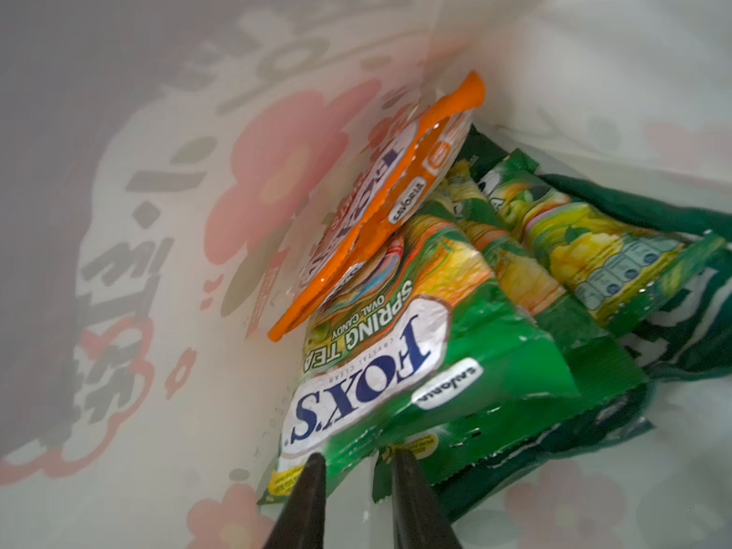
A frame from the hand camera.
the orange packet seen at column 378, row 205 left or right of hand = Right
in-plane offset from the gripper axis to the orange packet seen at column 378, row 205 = 11 mm right, then 54 mm up
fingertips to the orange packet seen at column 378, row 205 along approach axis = 86 mm
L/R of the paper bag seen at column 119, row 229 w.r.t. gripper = Left
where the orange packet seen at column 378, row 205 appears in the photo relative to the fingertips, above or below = Above
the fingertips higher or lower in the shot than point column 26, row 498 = Higher
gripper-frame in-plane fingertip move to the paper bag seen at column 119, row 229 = 65 mm left, then 62 mm up
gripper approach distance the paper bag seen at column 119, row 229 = 24 mm
